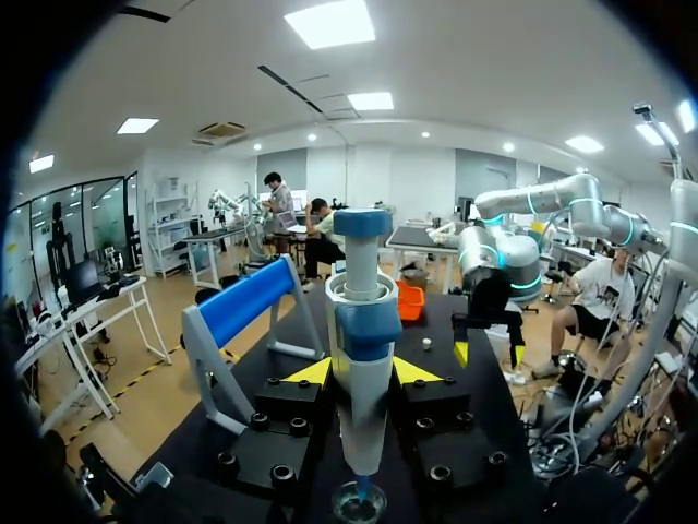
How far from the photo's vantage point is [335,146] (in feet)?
17.05

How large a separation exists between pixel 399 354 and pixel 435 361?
0.10 metres

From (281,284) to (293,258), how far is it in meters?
3.06

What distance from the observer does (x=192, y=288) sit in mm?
2800

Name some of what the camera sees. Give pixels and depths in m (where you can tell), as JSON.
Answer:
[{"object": "stopper", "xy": [425, 344], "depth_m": 0.606}, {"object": "beaker", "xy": [359, 505]}, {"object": "pipette", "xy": [360, 349]}]

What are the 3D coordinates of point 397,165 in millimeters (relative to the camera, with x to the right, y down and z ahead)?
(867, -2538, 4979)

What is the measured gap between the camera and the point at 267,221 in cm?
325.1

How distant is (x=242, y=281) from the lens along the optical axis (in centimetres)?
35.3

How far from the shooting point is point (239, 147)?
426.9 centimetres

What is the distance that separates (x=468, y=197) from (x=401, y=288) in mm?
5077

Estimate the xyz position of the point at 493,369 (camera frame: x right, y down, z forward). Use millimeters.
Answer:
(353, 255, 505)

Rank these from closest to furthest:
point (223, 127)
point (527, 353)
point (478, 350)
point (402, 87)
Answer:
1. point (478, 350)
2. point (527, 353)
3. point (402, 87)
4. point (223, 127)

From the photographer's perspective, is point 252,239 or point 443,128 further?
point 443,128

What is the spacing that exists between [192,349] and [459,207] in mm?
5684

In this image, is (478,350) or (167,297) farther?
(167,297)

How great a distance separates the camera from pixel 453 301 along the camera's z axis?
909 millimetres

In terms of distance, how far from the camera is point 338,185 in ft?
18.02

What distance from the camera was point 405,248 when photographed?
6.570ft
